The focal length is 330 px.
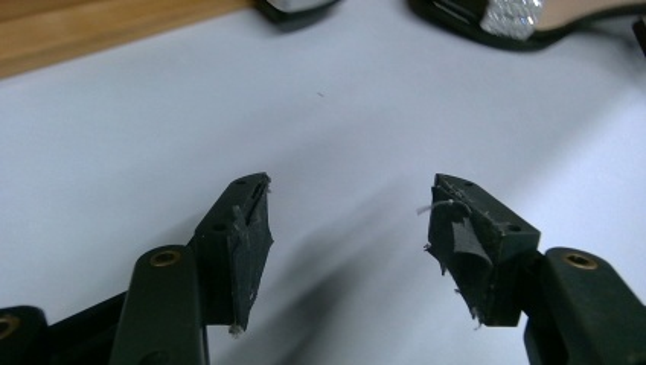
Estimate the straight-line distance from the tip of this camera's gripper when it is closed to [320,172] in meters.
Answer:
0.039

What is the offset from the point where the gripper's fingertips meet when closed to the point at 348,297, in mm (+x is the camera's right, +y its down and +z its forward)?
(0, 36, 12)

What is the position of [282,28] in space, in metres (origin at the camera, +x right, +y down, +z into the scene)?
(-0.023, -0.089, 0.189)

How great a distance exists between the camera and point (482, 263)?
2.95 inches

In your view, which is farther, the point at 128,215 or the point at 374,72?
the point at 374,72

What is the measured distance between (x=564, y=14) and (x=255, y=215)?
249 mm

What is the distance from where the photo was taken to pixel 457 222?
0.086 m

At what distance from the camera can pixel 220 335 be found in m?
0.112

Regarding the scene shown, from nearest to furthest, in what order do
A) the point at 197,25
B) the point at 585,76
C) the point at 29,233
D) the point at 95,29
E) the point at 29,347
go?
the point at 29,347, the point at 29,233, the point at 95,29, the point at 197,25, the point at 585,76

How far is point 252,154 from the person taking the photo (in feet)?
0.482

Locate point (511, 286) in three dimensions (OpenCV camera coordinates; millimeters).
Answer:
(42, 23, 73)

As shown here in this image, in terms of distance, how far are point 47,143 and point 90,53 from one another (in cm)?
5.1

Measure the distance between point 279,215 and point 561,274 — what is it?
97 millimetres

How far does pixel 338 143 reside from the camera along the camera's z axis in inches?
6.23

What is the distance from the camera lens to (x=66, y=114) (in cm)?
13.9

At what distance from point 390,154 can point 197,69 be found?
0.104 meters

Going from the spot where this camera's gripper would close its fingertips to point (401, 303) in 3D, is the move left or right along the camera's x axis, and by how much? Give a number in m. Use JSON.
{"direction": "right", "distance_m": 0.021}

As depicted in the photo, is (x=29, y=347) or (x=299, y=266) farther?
(x=299, y=266)

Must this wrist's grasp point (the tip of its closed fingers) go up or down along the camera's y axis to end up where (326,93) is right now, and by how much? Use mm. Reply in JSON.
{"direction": "up", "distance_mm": 54}

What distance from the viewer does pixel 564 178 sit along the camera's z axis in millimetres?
175

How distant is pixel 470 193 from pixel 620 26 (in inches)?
11.61

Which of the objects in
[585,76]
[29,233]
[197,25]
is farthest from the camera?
[585,76]

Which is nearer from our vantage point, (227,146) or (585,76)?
(227,146)

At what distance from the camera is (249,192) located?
0.284ft

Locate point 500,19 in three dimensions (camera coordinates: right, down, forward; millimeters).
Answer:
(107, -99, 198)

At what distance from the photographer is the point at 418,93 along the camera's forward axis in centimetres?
18.5

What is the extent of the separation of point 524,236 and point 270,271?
8.7 centimetres
